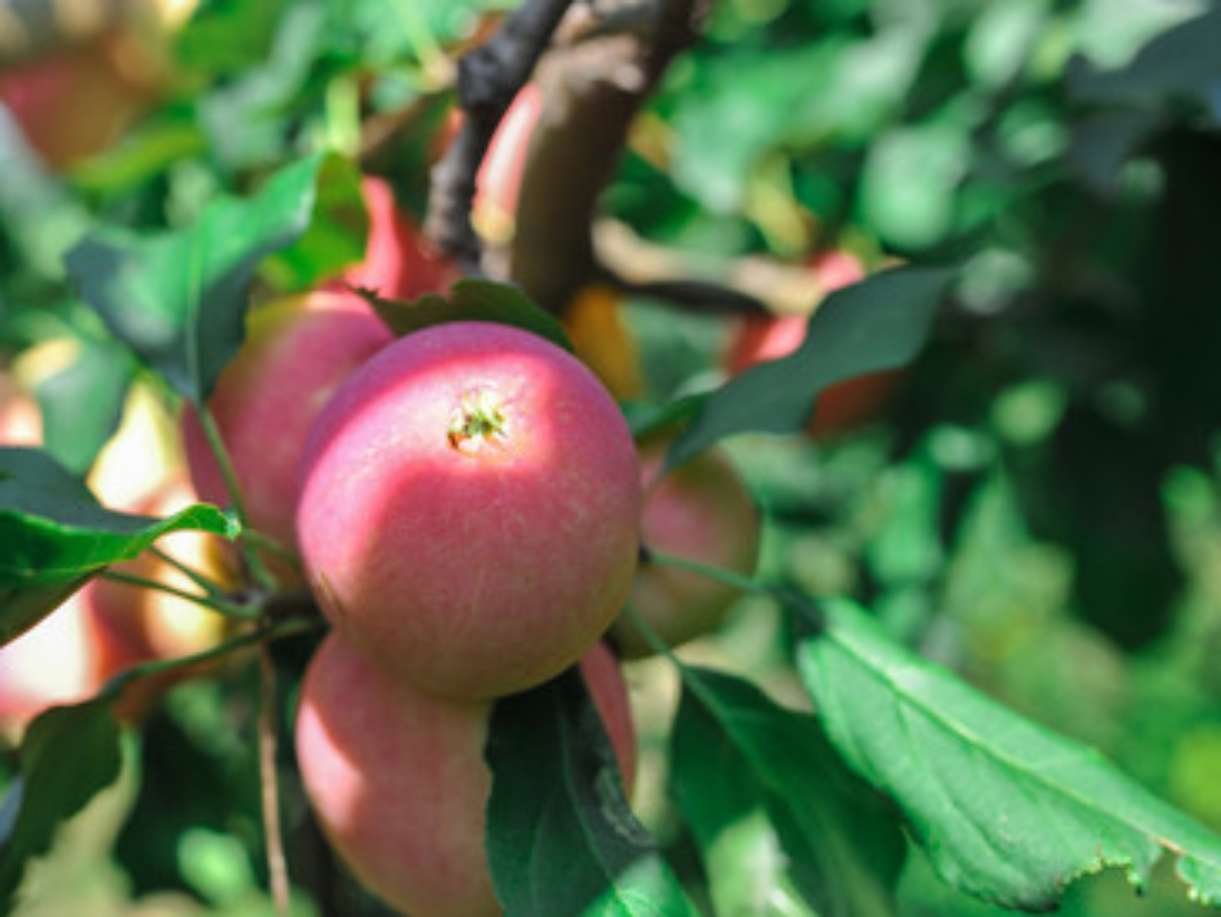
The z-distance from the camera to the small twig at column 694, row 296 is 40.1 cm.
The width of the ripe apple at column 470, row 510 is 5.0 cm.
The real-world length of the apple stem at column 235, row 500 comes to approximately 3.0 cm.
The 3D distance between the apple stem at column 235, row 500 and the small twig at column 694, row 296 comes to 14.6 cm.
